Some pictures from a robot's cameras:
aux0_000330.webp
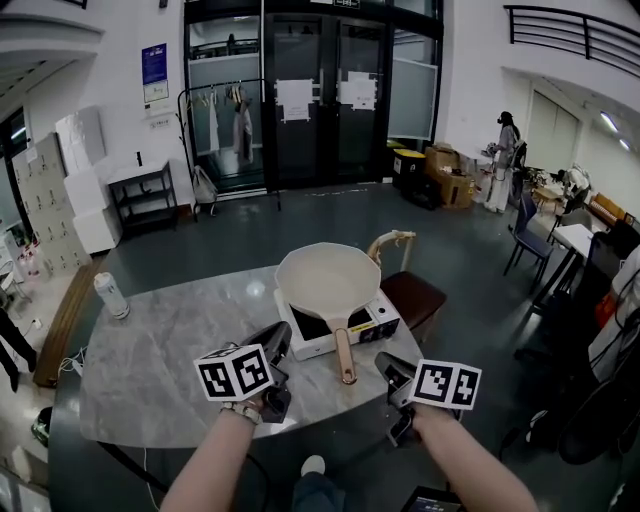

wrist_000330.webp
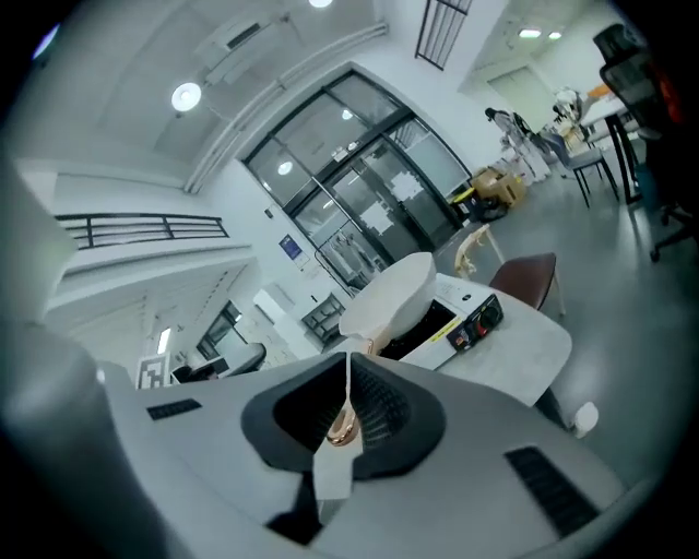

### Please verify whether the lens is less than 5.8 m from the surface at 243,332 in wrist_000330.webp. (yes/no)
yes

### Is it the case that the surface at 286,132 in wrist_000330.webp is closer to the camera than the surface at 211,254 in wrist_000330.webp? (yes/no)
no

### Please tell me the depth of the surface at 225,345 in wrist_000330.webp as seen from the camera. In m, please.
~3.99 m

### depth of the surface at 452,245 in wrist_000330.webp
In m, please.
~2.49 m

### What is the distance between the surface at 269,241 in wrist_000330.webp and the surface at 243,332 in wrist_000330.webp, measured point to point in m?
~2.06 m

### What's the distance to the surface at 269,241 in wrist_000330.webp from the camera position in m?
~2.92 m

